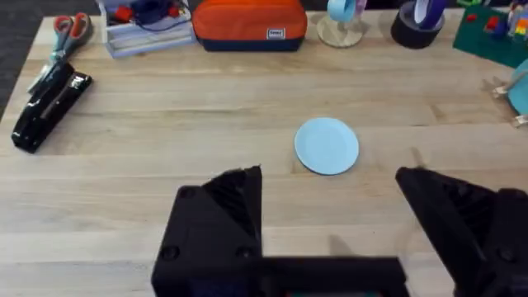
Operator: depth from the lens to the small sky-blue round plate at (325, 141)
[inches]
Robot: The depth is 21.5 inches.
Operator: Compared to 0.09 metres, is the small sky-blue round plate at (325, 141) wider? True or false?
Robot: true
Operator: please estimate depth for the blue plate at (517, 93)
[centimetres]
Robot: Looks like 56.0 centimetres.
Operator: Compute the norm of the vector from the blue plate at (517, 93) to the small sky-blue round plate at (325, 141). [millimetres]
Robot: Somewhere around 373 millimetres.
